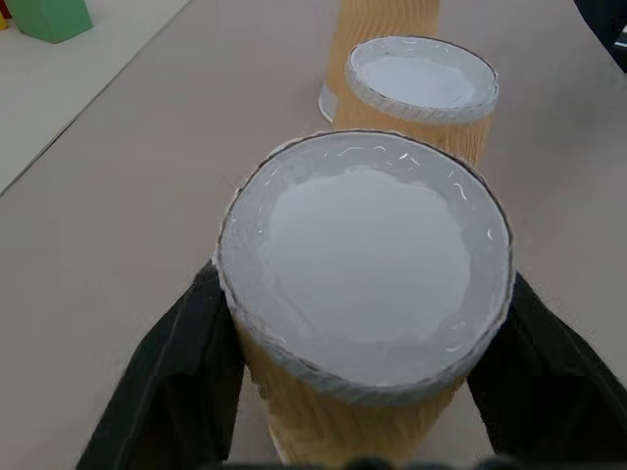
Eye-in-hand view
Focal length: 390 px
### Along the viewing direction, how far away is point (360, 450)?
7.3 centimetres

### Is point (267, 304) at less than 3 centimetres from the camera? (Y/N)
N

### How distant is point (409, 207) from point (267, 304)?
3.2 centimetres

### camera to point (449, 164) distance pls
7.4 centimetres

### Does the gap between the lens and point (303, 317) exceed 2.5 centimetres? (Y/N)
Y

